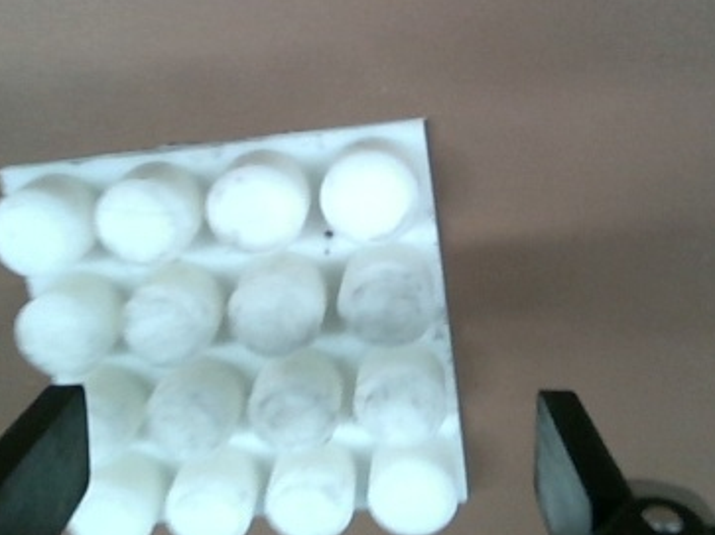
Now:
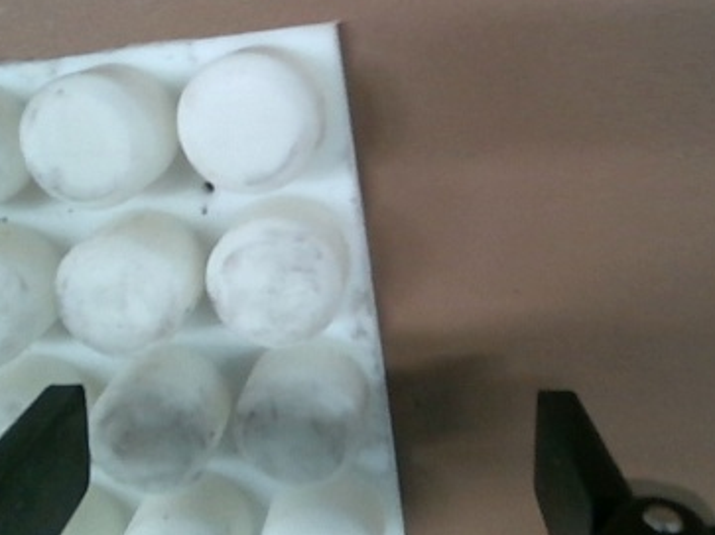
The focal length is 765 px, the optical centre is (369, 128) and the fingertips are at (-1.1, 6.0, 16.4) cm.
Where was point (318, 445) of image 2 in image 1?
[415, 417]
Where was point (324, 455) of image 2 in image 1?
[419, 424]
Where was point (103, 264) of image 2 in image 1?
[266, 296]
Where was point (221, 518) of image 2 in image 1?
[344, 469]
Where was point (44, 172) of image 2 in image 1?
[226, 233]
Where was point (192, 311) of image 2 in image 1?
[322, 324]
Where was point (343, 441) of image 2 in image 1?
[432, 414]
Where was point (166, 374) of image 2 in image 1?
[306, 369]
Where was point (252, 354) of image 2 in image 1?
[369, 355]
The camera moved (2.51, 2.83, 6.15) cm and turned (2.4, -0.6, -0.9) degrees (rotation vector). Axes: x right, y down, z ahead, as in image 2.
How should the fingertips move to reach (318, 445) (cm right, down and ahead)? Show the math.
Match in image 1: (415, 417)
Lens distortion: small
With the camera's turn undone = (415, 417) rotated by (-2.4, 0.6, 0.9) degrees = (419, 455)
Parallax in x = 419 − 318 = 101 px
Pixels from centre = 419 − 369 = 50 px
Depth = (focal length × move right − pixels from centre × move ahead) ÷ parallax = (765 × 2.51 − 50 × 6.15) ÷ 101 = (1920.15 − 307.5) ÷ 101 = 1612.65 ÷ 101 = 16.0 cm
Right of the camera = (x − centre x) × depth ÷ focal length = (318 − 369) × 16.0 ÷ 765 = -1.1 cm
Down from the camera = (y − centre y) × depth ÷ focal length = (445 − 128) × 16.0 ÷ 765 = 6.6 cm
Offset = (right, down, depth) − fingertips = (-1.1, 6.6, 16.0) − (-1.1, 6.0, 16.4) = (0.0, 0.6, -0.4) cm
Is that point where the fingertips would close? yes
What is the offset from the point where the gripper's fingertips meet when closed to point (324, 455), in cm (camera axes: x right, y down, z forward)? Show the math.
Match in image 1: (419, 424)
Lens distortion: small
With the camera's turn undone = (419, 424) rotated by (-2.4, 0.6, 0.9) degrees = (423, 463)
Parallax in x = 423 − 324 = 99 px
Pixels from centre = 423 − 369 = 54 px
Depth = (focal length × move right − pixels from centre × move ahead) ÷ parallax = (765 × 2.51 − 54 × 6.15) ÷ 99 = (1920.15 − 332.1) ÷ 99 = 1588.05 ÷ 99 = 16.0 cm
Right of the camera = (x − centre x) × depth ÷ focal length = (324 − 369) × 16.0 ÷ 765 = -0.9 cm
Down from the camera = (y − centre y) × depth ÷ focal length = (455 − 128) × 16.0 ÷ 765 = 6.8 cm
Offset = (right, down, depth) − fingertips = (-0.9, 6.8, 16.0) − (-1.1, 6.0, 16.4) = (0.2, 0.8, -0.4) cm
Is that point where the fingertips would close? yes
